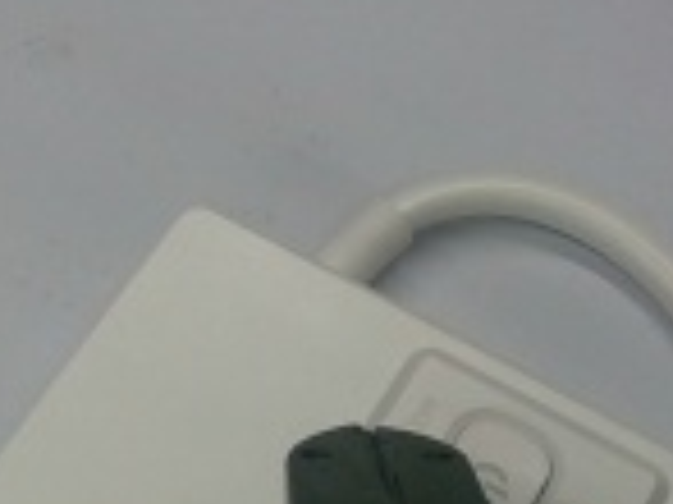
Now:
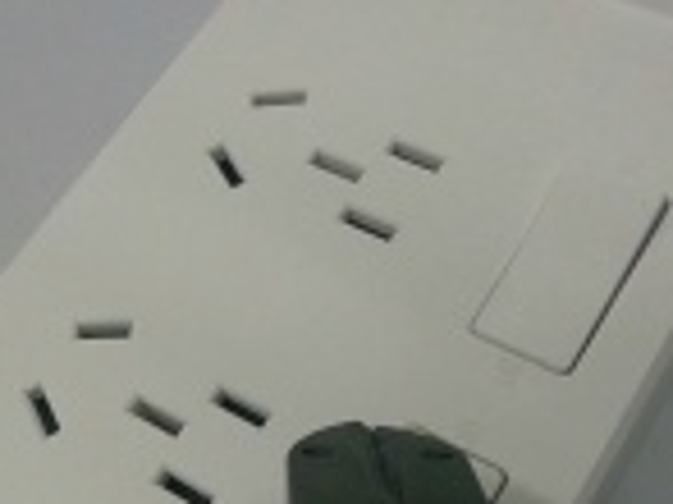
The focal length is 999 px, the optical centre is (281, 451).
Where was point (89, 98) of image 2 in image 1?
out of view
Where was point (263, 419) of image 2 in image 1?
out of view
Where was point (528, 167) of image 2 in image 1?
out of view
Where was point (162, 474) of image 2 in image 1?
out of view
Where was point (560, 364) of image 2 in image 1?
out of view
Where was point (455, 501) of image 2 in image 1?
on the gripper
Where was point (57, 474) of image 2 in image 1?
out of view
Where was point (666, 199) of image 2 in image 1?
out of view
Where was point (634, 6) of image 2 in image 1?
out of view
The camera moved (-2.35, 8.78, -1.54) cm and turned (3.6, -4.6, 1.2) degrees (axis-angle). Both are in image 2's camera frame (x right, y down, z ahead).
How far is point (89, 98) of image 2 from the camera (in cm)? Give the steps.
In image 1: out of view, so can't triangulate
Depth ~ 18.7 cm
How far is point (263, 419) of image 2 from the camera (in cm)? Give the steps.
In image 1: out of view, so can't triangulate
Depth ~ 12.8 cm
